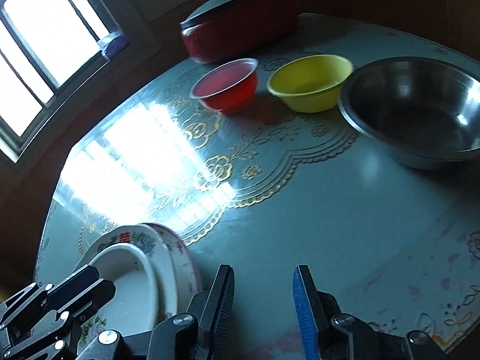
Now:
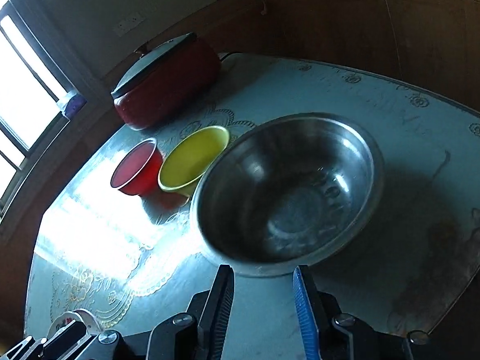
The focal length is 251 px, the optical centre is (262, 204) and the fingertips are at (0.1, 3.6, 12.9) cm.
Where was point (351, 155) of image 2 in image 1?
[472, 98]
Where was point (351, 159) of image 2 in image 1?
[471, 102]
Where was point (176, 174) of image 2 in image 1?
[286, 87]
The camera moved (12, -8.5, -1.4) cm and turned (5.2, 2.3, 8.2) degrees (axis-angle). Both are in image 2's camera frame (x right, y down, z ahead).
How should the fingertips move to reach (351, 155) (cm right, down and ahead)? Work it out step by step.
Match in image 1: (472, 98)
Lens distortion: too large to triangulate
Depth by eye ≈ 22.1 cm
Right of the camera ≈ 8.3 cm
Down from the camera ≈ -4.6 cm
From the fingertips = (right, down, depth) - fingertips = (8.3, -4.6, 22.1) - (0.1, 3.6, 12.9) = (8.2, -8.2, 9.2) cm
Between the fingers? no
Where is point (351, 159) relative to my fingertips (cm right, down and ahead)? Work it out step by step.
Match in image 1: (471, 102)
Lens distortion: too large to triangulate
Depth by eye ≈ 22.4 cm
Right of the camera ≈ 8.4 cm
Down from the camera ≈ -4.2 cm
From the fingertips = (right, down, depth) - fingertips = (8.4, -4.2, 22.4) - (0.1, 3.6, 12.9) = (8.3, -7.8, 9.5) cm
Between the fingers? no
